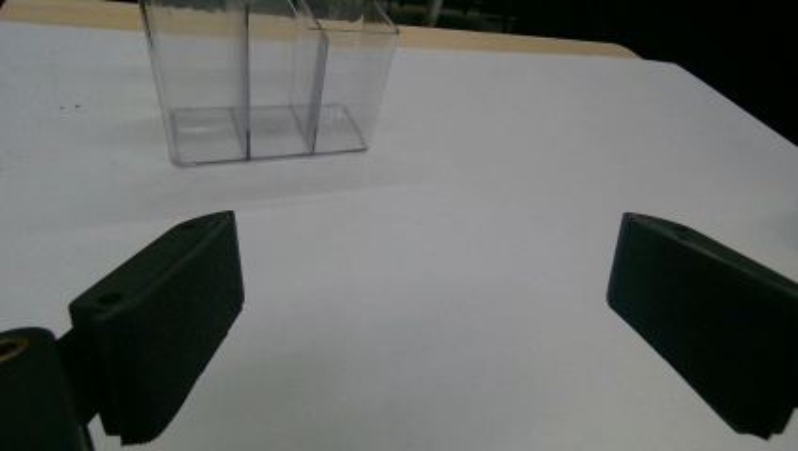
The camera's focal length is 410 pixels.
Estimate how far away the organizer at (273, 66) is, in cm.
22.2
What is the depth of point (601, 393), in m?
0.20
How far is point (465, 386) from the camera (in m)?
0.19
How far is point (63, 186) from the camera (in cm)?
20.6
